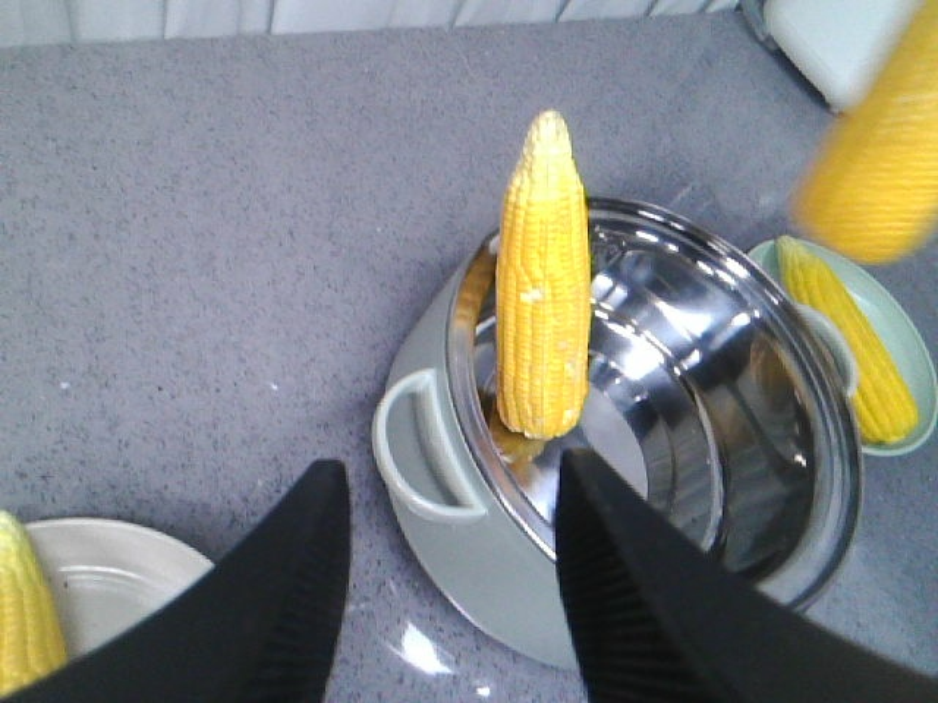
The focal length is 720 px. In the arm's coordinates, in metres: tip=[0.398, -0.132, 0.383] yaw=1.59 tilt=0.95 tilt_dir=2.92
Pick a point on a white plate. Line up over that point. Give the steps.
White plate: pixel (115, 571)
Going straight down, the gripper lands at: (248, 673)
Error right in the image ≈ -0.070 m
Error up in the image ≈ 0.041 m
Image right, in the arm's axes = (cos(yaw), sin(yaw)) = (cos(1.59), sin(1.59)) = (-0.019, 1.000)
Image up, in the arm's axes = (-sin(yaw), cos(yaw)) = (-1.000, -0.019)
Move = error right * image right + error up * image up = -0.070 * (-0.019, 1.000) + 0.041 * (-1.000, -0.019) = (-0.040, -0.071) m
Target = tip + move = (0.398, -0.132) + (-0.040, -0.071) = (0.358, -0.203) m
Distance to move = sqrt((-0.040)^2 + (-0.071)^2) = 0.081 m
Lined up already (within 0.02 m)? 0.081 >= 0.02, so no
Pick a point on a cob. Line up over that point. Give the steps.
Cob: pixel (543, 270)
Going straight down, the gripper lands at: (248, 673)
Error right in the image ≈ 0.096 m
Error up in the image ≈ 0.161 m
Image right, in the arm's axes = (cos(yaw), sin(yaw)) = (cos(1.59), sin(1.59)) = (-0.019, 1.000)
Image up, in the arm's axes = (-sin(yaw), cos(yaw)) = (-1.000, -0.019)
Move = error right * image right + error up * image up = 0.096 * (-0.019, 1.000) + 0.161 * (-1.000, -0.019) = (-0.163, 0.093) m
Target = tip + move = (0.398, -0.132) + (-0.163, 0.093) = (0.235, -0.039) m
Distance to move = sqrt((-0.163)^2 + 0.093^2) = 0.188 m
Lined up already (within 0.02 m)? 0.188 >= 0.02, so no
